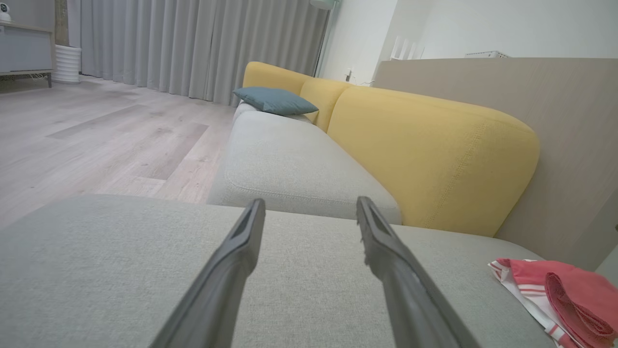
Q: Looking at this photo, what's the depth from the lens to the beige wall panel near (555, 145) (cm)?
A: 67
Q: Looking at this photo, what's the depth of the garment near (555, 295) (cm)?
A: 31
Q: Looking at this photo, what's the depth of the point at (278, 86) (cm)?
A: 265
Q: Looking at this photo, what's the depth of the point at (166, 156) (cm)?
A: 139
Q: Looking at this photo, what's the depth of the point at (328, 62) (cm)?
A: 296
